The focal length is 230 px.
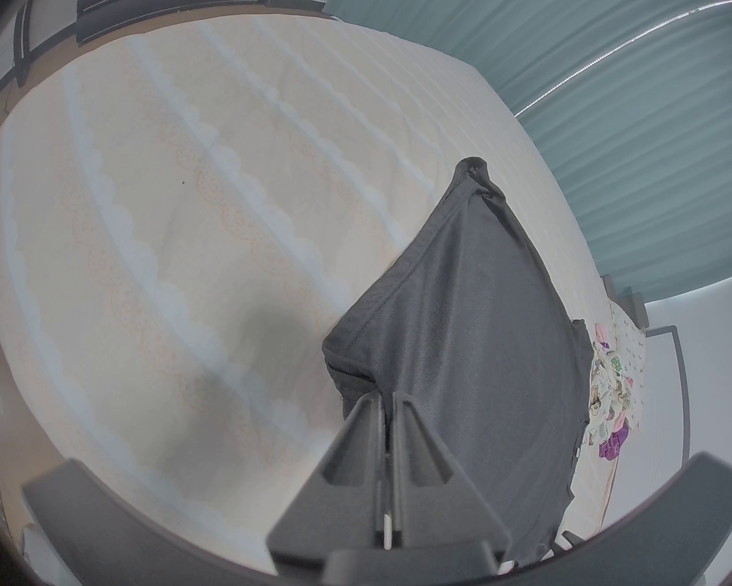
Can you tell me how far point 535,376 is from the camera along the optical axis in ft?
0.812

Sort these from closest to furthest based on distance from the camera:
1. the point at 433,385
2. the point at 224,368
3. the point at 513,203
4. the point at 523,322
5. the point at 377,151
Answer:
the point at 224,368
the point at 433,385
the point at 377,151
the point at 523,322
the point at 513,203

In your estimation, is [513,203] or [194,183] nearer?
[194,183]

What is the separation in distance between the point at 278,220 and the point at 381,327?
96 mm

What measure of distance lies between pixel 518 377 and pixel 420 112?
1.253ft

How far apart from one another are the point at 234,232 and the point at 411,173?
177 mm

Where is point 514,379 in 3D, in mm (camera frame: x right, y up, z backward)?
(167, -101, -220)

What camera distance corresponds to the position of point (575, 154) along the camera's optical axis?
0.854m

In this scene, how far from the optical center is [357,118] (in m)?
0.199

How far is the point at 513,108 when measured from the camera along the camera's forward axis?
91.5 centimetres

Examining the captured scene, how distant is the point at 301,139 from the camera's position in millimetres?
158

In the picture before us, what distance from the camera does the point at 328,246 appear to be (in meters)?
0.150

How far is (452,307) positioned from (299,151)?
0.177m

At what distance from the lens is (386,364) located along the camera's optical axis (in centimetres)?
14.5

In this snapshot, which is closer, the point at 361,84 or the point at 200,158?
the point at 200,158

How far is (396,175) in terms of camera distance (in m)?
0.201

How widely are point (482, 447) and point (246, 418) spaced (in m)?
0.200

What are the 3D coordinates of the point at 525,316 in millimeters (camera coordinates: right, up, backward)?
(208, -33, -257)

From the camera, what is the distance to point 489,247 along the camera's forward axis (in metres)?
0.243

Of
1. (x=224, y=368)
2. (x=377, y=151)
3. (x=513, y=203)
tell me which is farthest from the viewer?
(x=513, y=203)

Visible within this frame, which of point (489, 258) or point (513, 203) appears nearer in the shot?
point (489, 258)

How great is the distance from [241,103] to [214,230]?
120 mm

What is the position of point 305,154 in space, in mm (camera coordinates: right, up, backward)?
(-49, 106, -156)
